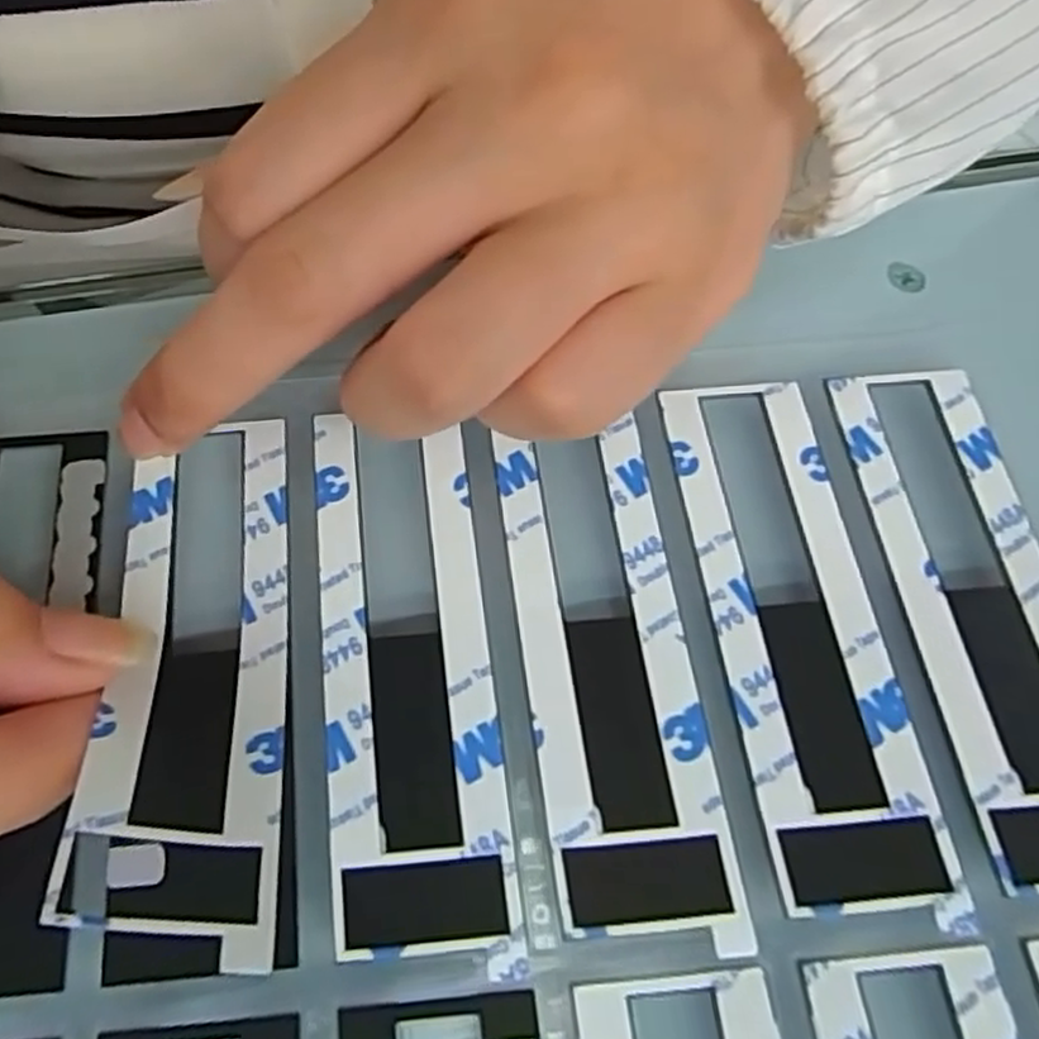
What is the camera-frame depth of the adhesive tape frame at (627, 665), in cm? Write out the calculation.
Edge pixels: (555, 449), (659, 930)
Actual span parallel to the image plane ≈ 8.1 cm
Span in pixels = √((659 - 555)² + (930 - 449)²) = 492 px
Focal length ≈ 890 px
Depth = focal length × actual span / span in pixels = 890 × 8.1 / 492 = 14.7 cm
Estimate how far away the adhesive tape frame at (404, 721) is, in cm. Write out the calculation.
Edge pixels: (400, 446), (425, 954)
Actual span parallel to the image plane ≈ 8.3 cm
Span in pixels = √((425 - 400)² + (954 - 446)²) = 509 px
Depth = focal length × actual span / span in pixels = 890 × 8.3 / 509 = 14.5 cm
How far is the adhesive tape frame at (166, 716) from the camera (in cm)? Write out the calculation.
Edge pixels: (254, 419), (226, 974)
Actual span parallel to the image plane ≈ 8.5 cm
Span in pixels = √((254 - 226)² + (974 - 419)²) = 556 px
Depth = focal length × actual span / span in pixels = 890 × 8.5 / 556 = 13.6 cm
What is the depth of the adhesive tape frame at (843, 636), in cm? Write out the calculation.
Edge pixels: (711, 389), (881, 909)
Actual span parallel to the image plane ≈ 9.2 cm
Span in pixels = √((881 - 711)² + (909 - 389)²) = 547 px
Depth = focal length × actual span / span in pixels = 890 × 9.2 / 547 = 15.0 cm
